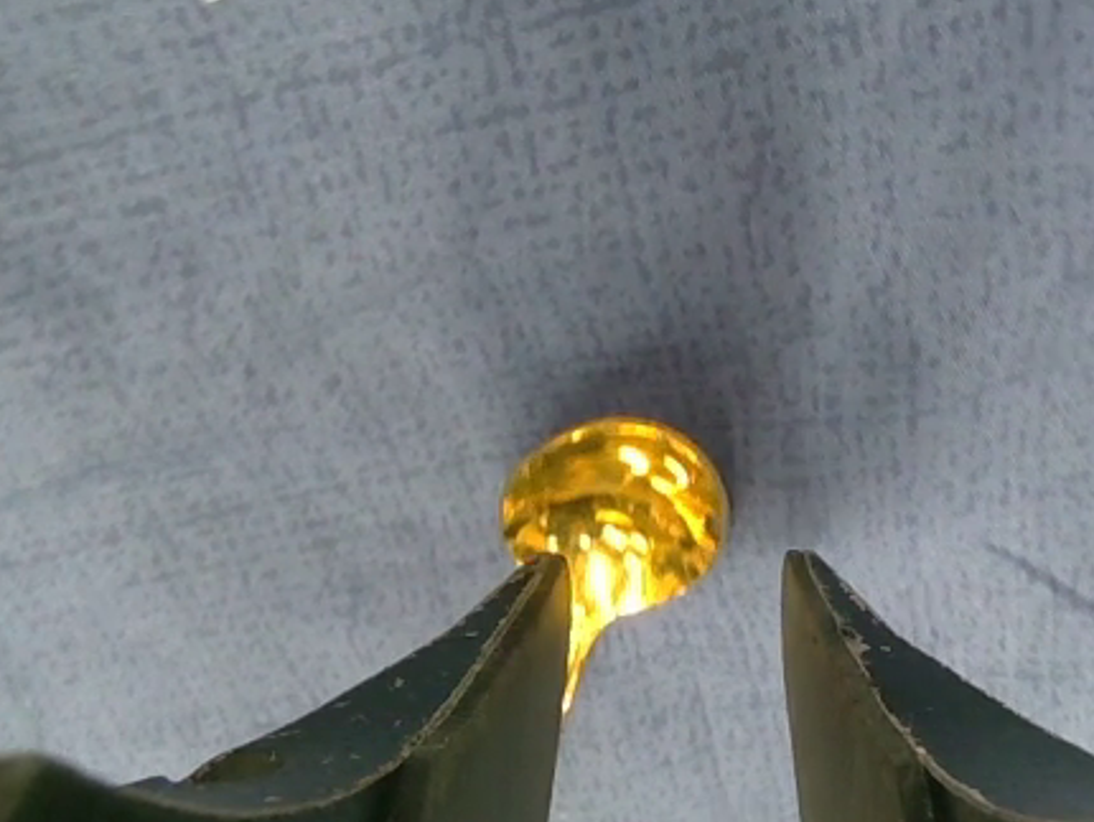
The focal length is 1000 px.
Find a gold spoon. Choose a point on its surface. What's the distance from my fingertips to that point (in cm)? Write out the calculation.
Where the fingertips would meet: at (671, 566), depth: about 14.9 cm
Gold spoon: at (622, 497), depth: about 14.2 cm
Ahead = object depth - fingertip depth = 14.2 - 14.9 = -0.7 cm
Right of the fingertips: about -0.7 cm
Down from the fingertips: about -1.1 cm
Distance = sqrt(ahead^2 + right^2 + down^2) = sqrt((-0.7)^2 + (-0.7)^2 + (-1.1)^2) = 1.5 cm
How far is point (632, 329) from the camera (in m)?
0.142
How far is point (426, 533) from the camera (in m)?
0.163
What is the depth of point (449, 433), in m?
0.153
